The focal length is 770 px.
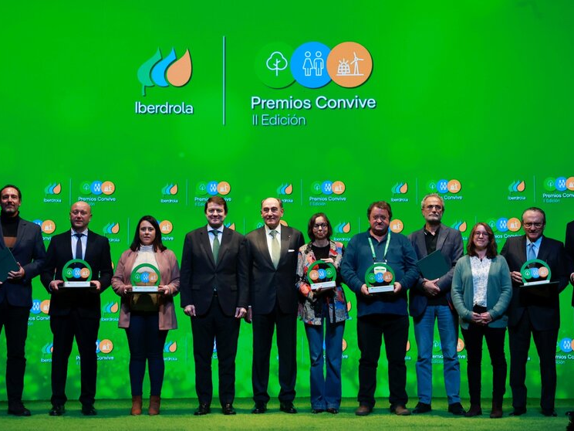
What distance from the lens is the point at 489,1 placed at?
23.0 ft

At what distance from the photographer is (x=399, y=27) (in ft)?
22.9

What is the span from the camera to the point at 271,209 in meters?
5.56

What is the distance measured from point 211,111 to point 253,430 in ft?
10.2

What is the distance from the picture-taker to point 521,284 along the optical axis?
5.45 m

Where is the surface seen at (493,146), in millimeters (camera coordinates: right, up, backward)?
(1849, 619, -6908)

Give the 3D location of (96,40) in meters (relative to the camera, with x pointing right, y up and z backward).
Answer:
(-1.72, 1.57, -6.84)

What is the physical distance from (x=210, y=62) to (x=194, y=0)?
59cm

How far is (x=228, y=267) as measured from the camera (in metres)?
5.54

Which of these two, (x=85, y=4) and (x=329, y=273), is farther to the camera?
(x=85, y=4)

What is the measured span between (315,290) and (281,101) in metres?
2.19

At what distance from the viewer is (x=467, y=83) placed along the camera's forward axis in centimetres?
695

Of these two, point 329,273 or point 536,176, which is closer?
point 329,273

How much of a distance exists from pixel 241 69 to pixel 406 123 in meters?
1.56

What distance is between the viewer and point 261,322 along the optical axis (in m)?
5.58

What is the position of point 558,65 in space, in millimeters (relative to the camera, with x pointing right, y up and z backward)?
(2445, 1353, -6966)

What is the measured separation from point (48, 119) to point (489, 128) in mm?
3950

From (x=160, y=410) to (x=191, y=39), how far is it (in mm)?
3247

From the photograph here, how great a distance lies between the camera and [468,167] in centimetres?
689

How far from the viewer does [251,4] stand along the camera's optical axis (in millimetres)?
6951

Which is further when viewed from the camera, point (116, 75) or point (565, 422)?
point (116, 75)
